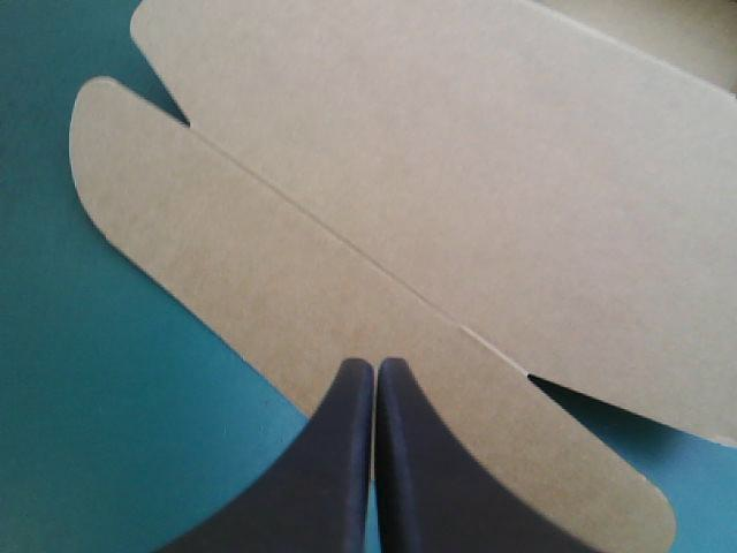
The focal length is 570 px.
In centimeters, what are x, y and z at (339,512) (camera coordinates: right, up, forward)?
(-0.3, -3.1, 6.7)

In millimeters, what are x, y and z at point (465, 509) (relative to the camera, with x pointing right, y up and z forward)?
(12, -31, 68)

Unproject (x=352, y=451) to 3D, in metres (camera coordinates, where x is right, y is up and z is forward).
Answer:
(-0.002, -0.029, 0.083)

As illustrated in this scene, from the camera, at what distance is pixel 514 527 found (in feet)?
0.211

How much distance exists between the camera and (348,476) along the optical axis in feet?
0.250

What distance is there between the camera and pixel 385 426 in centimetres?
9.4

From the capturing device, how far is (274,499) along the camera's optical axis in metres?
0.070

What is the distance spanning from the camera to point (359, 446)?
0.086 meters

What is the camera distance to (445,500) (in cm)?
7.0

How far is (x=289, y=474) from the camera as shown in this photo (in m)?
0.076

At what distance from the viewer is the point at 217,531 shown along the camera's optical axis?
0.062 metres

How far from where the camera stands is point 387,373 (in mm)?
109
